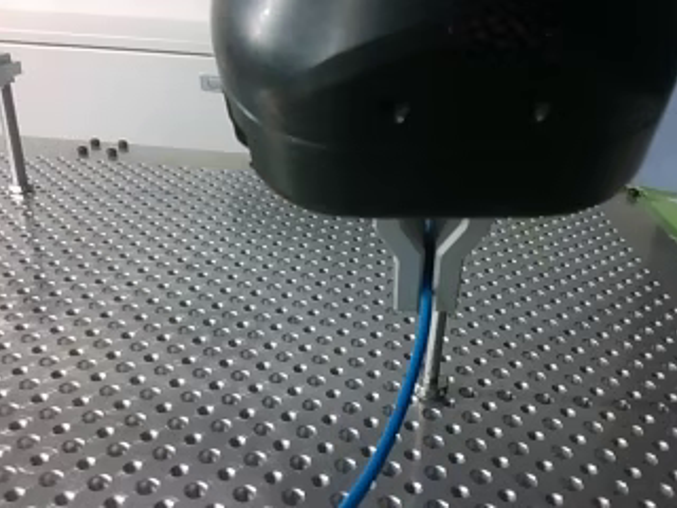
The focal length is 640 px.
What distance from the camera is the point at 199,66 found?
112.0 cm

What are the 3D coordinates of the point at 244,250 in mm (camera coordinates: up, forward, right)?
(2, 481, -69)

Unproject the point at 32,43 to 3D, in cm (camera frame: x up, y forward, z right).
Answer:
(35.3, 112.7, -51.2)

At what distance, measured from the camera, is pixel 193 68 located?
1121mm

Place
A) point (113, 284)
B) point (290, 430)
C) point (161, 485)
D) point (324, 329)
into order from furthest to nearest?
point (113, 284) > point (324, 329) > point (290, 430) > point (161, 485)

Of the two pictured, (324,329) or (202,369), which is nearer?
(202,369)

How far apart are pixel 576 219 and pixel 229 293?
1.067ft

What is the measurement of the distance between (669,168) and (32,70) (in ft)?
3.368

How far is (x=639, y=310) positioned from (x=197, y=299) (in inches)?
11.46

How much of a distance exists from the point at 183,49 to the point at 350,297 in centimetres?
83.1

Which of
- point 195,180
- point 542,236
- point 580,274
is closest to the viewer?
point 580,274

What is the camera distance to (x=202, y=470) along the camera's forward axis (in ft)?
0.907

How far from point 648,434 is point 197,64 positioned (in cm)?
98.9

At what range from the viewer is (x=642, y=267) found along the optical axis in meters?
0.482

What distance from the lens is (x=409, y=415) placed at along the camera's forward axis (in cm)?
31.3

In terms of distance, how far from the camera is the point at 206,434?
29.7cm

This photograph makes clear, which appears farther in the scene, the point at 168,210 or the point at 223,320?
the point at 168,210

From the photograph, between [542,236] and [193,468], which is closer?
[193,468]

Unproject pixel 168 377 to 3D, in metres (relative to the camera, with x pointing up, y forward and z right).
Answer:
(-0.064, 0.336, -0.088)

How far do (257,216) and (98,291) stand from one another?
16.0cm

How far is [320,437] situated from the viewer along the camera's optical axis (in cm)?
29.8

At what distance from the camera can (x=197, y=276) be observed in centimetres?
44.0

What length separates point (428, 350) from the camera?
324 mm
